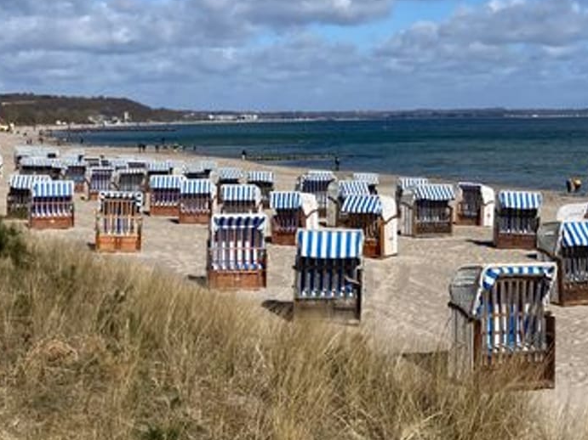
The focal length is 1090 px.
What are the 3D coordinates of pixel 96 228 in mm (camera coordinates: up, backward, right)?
(-143, -19592, -3460)

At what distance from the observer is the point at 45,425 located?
5518mm

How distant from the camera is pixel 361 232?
12954 mm

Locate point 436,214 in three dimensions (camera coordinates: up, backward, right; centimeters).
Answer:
(12, -2319, 305)

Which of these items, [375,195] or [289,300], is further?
[375,195]

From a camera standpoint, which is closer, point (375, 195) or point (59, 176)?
point (375, 195)

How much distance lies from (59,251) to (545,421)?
717 centimetres

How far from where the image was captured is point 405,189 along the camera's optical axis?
25.2 metres

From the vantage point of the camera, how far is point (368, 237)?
63.3 feet

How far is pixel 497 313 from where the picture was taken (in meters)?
9.34

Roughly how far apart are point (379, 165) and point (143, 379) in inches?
2573

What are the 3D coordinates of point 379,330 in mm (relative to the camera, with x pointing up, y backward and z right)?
(-1152, -11389, 898)

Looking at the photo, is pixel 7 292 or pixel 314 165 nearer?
pixel 7 292

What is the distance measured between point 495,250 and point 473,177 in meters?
35.6

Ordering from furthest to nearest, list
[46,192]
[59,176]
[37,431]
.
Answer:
1. [59,176]
2. [46,192]
3. [37,431]

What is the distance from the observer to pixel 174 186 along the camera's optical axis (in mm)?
27124

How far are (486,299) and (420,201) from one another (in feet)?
45.6

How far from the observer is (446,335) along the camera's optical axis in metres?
11.4

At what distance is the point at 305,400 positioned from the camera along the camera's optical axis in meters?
5.97

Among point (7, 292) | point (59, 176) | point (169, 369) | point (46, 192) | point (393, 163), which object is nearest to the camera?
point (169, 369)

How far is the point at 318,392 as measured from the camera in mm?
6059

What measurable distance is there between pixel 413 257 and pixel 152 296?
35.5ft

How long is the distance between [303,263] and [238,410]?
684 centimetres
